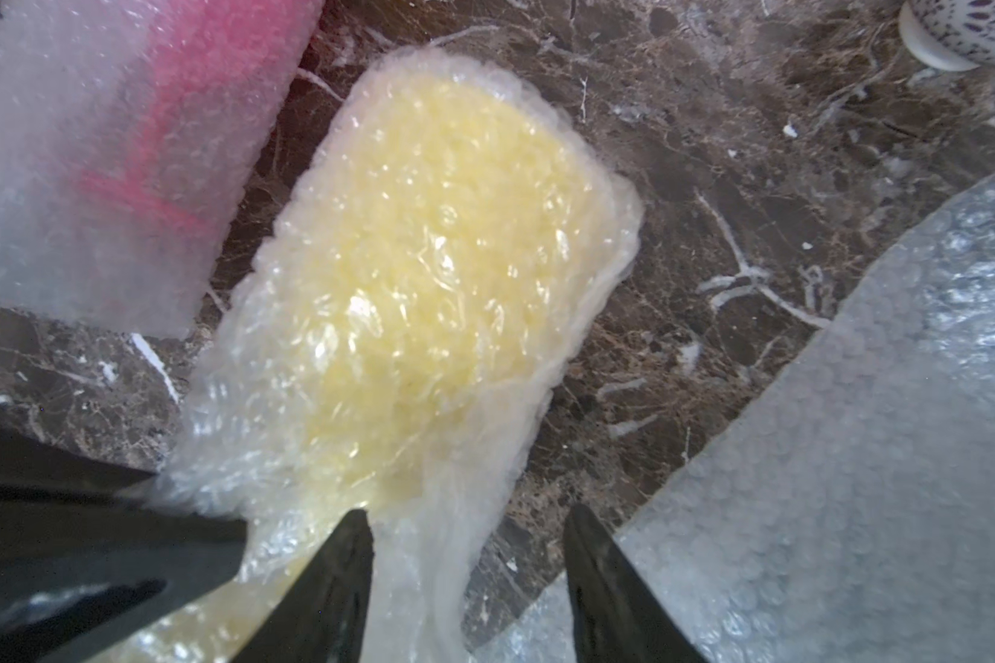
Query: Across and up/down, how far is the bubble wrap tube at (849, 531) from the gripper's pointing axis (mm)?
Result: right: 157mm, down: 67mm
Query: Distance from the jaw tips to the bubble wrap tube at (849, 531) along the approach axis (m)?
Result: 0.048m
